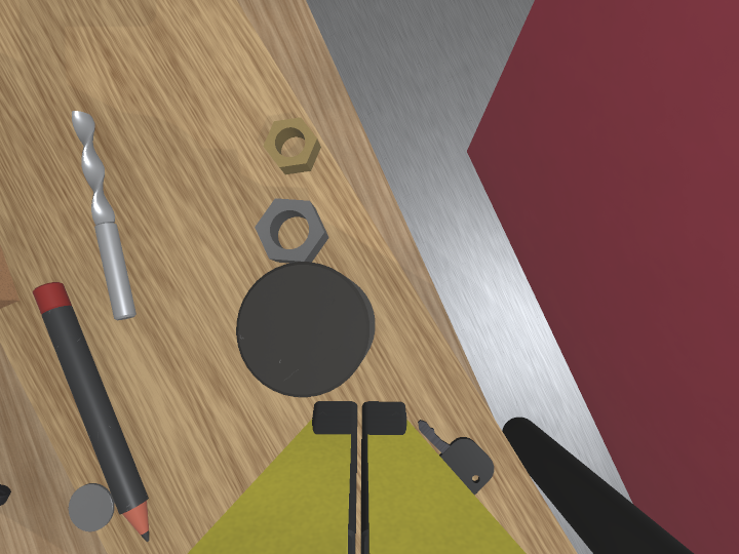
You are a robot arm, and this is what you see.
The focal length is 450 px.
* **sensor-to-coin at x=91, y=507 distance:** 244 mm
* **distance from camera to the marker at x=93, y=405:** 236 mm
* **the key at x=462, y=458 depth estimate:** 233 mm
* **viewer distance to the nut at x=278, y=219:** 241 mm
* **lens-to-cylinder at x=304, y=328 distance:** 189 mm
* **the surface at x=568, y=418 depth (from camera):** 1116 mm
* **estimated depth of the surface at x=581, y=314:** 905 mm
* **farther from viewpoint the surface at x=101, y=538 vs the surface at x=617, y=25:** the surface at x=617, y=25
